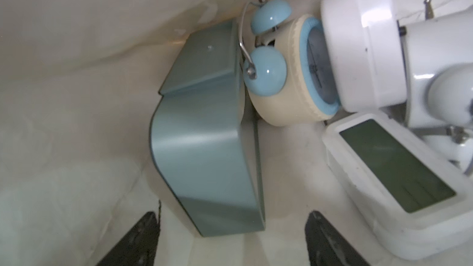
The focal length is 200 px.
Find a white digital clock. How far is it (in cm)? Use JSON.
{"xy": [395, 178], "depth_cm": 12.1}
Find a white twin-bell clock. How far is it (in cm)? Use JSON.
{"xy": [436, 61], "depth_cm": 12.6}
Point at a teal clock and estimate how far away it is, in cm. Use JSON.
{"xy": [206, 149], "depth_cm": 9.2}
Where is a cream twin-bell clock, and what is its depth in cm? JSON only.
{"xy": [288, 93], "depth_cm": 15.1}
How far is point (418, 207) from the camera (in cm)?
10.8
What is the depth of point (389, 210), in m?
0.111
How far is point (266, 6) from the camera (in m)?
0.148
